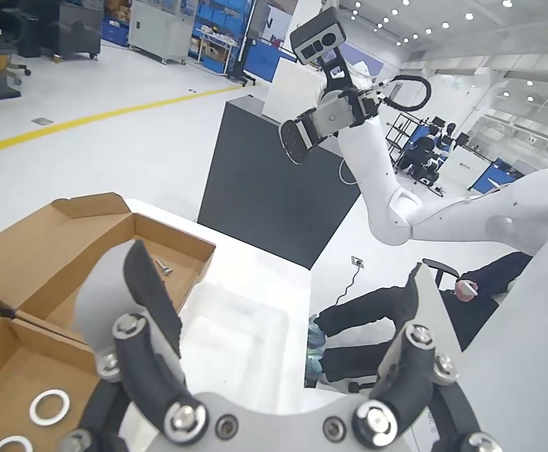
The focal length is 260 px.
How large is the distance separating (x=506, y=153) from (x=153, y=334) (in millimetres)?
8300

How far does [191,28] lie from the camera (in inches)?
210.15

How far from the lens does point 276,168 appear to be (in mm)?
1246

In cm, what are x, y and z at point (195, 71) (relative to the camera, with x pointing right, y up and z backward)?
(-169.5, 332.6, -570.9)

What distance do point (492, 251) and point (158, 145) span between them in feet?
16.838

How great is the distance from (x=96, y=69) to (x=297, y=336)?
4660mm

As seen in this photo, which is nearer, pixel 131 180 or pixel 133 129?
pixel 131 180

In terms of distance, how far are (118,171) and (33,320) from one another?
6.519ft

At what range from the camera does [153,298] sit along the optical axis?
3.55 inches

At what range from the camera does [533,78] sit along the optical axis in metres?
5.272

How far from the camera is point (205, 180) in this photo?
2.464m

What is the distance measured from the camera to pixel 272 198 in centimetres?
133.5

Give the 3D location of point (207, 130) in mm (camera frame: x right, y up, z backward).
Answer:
(-873, 1237, -3437)

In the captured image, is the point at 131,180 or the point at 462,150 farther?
the point at 462,150

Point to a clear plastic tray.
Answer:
[245,311]

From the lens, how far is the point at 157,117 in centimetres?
311.6

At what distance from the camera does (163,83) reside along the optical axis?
4265 mm

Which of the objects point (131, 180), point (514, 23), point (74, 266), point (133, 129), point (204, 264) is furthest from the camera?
point (514, 23)
